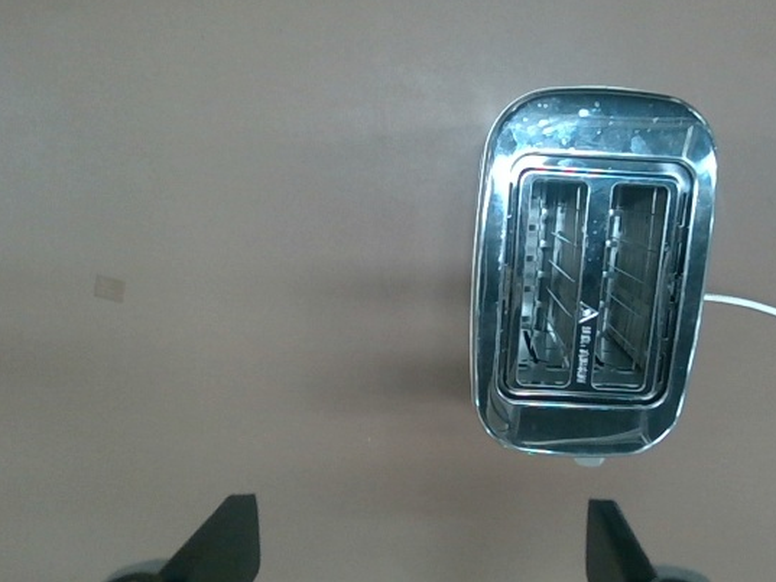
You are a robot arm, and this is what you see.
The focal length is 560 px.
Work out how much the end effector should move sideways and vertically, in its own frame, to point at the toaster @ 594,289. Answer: 3.9 in right; 1.9 in up.
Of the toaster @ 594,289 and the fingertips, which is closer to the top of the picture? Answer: The toaster @ 594,289.
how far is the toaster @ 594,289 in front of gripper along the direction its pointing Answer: 8.5 in.
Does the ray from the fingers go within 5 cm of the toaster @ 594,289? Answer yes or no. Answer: No.
